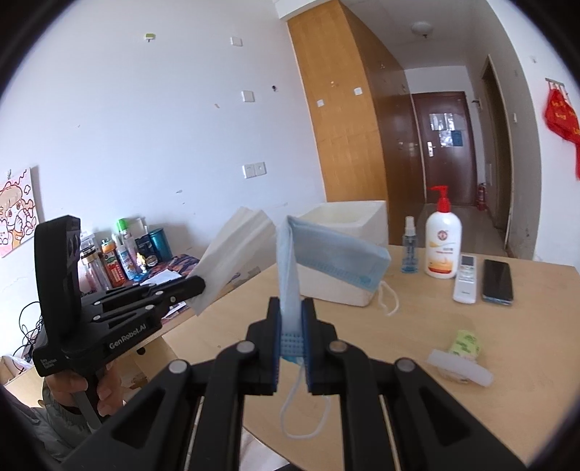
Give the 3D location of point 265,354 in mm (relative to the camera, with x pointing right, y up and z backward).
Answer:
(-10, -41, -77)

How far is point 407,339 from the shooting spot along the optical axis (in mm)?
292

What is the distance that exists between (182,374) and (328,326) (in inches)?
2.52

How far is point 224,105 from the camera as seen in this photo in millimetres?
1110

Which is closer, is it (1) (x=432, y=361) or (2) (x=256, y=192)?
(1) (x=432, y=361)

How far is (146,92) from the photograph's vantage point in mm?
753

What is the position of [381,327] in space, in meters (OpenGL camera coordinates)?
(0.154, -0.136, -0.334)

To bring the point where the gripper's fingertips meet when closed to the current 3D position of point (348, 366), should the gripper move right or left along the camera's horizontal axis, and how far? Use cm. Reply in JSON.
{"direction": "right", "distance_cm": 1.9}

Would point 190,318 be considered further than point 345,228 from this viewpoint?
Yes

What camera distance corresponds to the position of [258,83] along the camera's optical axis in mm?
1260

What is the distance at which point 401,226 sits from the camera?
6.643 feet

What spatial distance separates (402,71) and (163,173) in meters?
3.857

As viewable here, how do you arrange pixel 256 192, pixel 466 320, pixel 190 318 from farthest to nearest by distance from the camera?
pixel 256 192
pixel 190 318
pixel 466 320

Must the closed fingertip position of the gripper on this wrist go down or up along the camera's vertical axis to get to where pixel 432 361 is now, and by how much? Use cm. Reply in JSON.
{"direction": "down", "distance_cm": 11.3}

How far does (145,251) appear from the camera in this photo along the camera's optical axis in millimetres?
828

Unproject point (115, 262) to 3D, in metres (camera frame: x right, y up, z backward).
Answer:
(-0.727, -0.064, -0.712)

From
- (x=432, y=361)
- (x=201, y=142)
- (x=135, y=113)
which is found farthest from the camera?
(x=201, y=142)

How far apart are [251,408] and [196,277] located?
19.5 cm

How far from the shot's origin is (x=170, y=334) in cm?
41.5

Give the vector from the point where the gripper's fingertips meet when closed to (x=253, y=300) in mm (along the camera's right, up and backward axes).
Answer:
(-87, -87, -369)

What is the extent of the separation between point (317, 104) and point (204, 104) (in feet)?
3.365

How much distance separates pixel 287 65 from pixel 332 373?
6.856 ft

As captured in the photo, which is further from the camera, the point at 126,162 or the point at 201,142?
the point at 201,142

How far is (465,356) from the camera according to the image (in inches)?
7.78

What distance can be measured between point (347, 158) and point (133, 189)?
5.099 ft

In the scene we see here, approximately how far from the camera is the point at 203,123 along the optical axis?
1043 mm

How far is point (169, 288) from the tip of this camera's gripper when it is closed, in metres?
0.117
